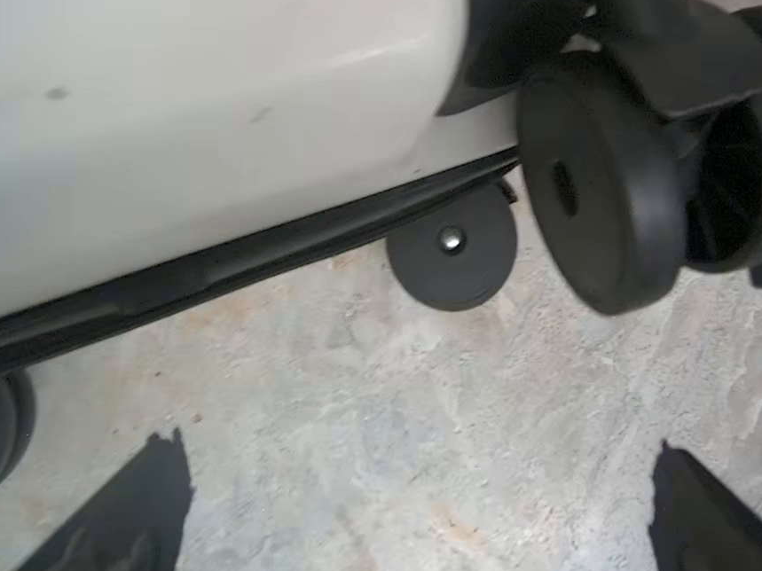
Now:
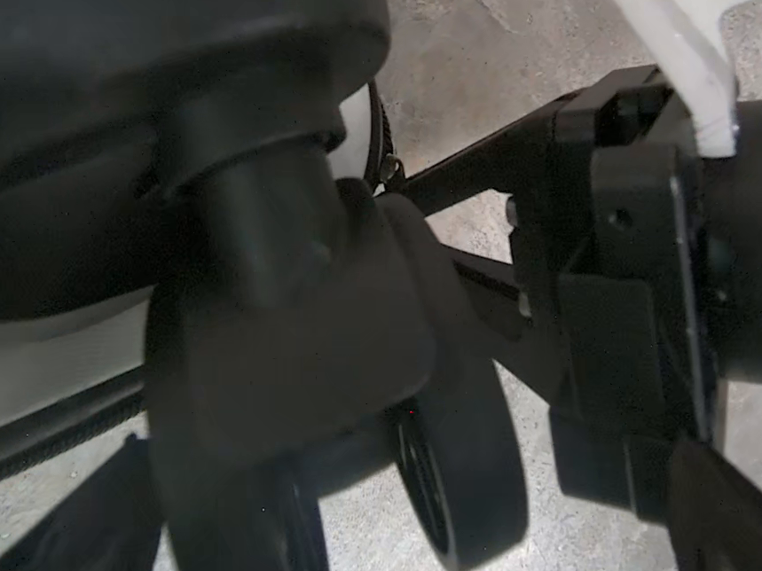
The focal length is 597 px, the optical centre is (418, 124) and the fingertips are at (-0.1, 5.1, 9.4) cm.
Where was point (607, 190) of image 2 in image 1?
out of view
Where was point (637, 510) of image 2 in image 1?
out of view
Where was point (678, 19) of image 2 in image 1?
out of view
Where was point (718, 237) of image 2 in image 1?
out of view
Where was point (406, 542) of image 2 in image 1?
[548, 418]
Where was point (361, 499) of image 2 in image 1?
[512, 379]
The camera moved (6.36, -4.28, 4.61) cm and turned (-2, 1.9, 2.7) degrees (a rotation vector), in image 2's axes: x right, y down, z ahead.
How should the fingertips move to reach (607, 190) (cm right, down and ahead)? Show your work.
Same point in image 1: out of view, so can't triangulate
Estimated depth ≈ 9.8 cm
Right of the camera = (x − centre x) × depth ÷ focal length = (607 − 418) × 9.8 ÷ 597 = 3.1 cm
Down from the camera = (y − centre y) × depth ÷ focal length = (190 − 124) × 9.8 ÷ 597 = 1.1 cm
Offset = (right, down, depth) − fingertips = (3.1, 1.1, 9.8) − (-0.1, 5.1, 9.4) = (3.2, -4.0, 0.4) cm
Between the fingers? no
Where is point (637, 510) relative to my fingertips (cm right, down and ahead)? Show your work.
Same point in image 1: out of view, so can't triangulate
Estimated depth ≈ 10.8 cm
Right of the camera ≈ 4.0 cm
Down from the camera ≈ 6.5 cm
Offset = (right, down, depth) − fingertips = (4.0, 6.5, 10.8) − (-0.1, 5.1, 9.4) = (4.1, 1.4, 1.4) cm
Between the fingers? no
